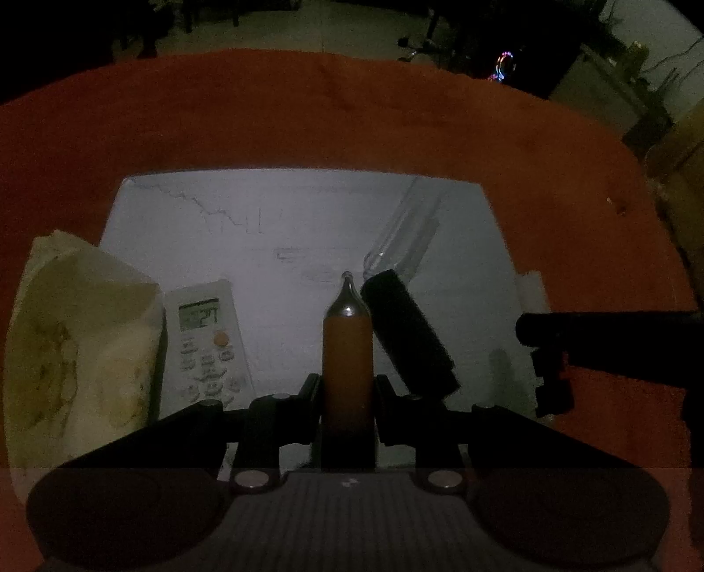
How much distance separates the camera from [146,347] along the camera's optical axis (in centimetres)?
16.7

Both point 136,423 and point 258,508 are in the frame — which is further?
point 136,423

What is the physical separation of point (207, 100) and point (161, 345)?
0.345 meters

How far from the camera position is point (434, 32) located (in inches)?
60.40

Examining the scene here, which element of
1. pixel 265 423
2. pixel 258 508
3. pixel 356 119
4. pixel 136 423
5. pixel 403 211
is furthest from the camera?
pixel 356 119

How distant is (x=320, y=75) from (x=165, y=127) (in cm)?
23.3

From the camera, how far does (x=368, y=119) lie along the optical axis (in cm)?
36.4

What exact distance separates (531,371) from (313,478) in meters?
0.229

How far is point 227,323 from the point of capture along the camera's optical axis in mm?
191

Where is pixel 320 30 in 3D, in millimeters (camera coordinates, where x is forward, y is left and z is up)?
(1428, 164, 1621)

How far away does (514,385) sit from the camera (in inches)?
8.78

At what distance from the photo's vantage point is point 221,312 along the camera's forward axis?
194mm

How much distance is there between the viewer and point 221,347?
18.3cm

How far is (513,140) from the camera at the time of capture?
1.349ft

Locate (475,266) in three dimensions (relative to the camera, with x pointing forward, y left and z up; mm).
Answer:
(258, -105, 34)

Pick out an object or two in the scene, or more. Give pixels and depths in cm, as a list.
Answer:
- orange bottle (347, 352): 13.2 cm
- white sheet (281, 229): 24.0 cm
- black cylinder (406, 334): 20.4 cm
- white remote (206, 339): 18.3 cm
- cream pouch (74, 352): 13.4 cm

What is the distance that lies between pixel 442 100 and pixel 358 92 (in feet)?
0.436

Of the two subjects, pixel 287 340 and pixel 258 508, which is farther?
pixel 287 340
